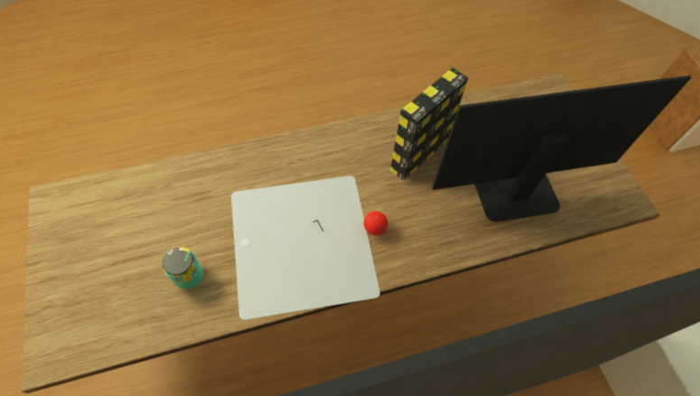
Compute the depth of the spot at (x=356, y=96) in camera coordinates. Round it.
251 centimetres.
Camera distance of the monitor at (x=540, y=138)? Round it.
117 centimetres.
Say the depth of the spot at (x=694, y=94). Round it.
216 centimetres.
